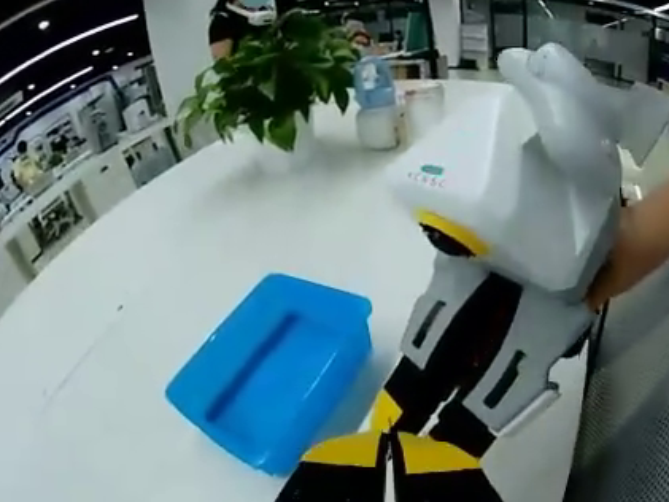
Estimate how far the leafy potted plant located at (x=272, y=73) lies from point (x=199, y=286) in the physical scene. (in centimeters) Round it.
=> 37 centimeters
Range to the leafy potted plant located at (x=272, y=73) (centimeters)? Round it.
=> 52 centimeters
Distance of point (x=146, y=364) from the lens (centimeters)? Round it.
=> 35 centimeters
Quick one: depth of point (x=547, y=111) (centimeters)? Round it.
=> 8 centimeters
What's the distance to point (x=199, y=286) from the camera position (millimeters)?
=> 443 millimeters
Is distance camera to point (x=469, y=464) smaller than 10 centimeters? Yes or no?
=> yes
